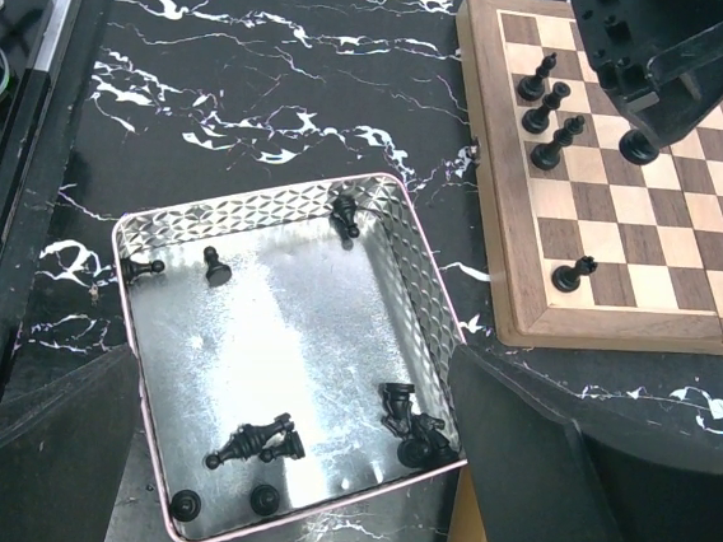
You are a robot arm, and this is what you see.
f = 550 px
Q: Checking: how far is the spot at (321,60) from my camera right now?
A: Looks like 42.5 cm.
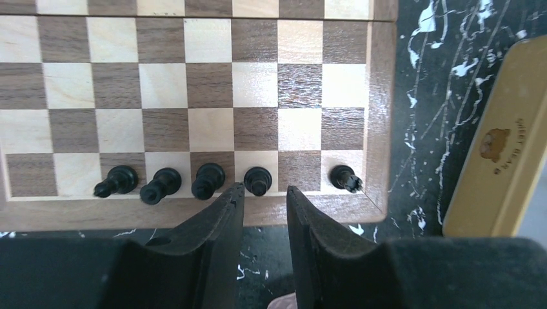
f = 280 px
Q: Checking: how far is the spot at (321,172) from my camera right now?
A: Looks like 20.1 cm.
